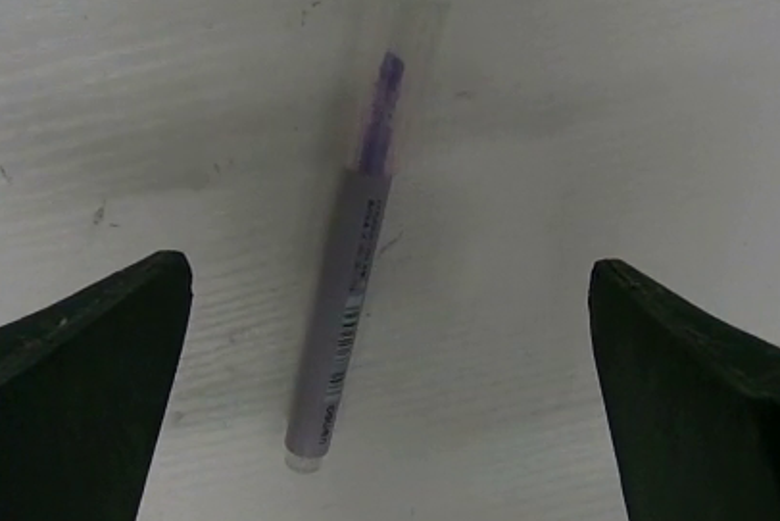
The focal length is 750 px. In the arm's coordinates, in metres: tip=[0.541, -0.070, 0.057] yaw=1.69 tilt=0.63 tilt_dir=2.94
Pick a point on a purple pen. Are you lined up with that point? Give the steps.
Purple pen: pixel (344, 289)
Spot straight below the gripper: (366, 229)
Offset right in the picture ≈ -0.005 m
Offset up in the picture ≈ -0.015 m
Picture right, in the arm's axes = (cos(yaw), sin(yaw)) = (cos(1.69), sin(1.69)) = (-0.119, 0.993)
Picture up, in the arm's axes = (-sin(yaw), cos(yaw)) = (-0.993, -0.119)
Move = offset right × picture right + offset up × picture up = -0.005 × (-0.119, 0.993) + (-0.015) × (-0.993, -0.119) = (0.015, -0.003) m
New position = tip + move = (0.541, -0.070) + (0.015, -0.003) = (0.556, -0.073) m
Length of the move = √(0.015² + (-0.003)²) = 0.015 m
Lined up (within 0.02 m)? 0.015 < 0.02, so yes
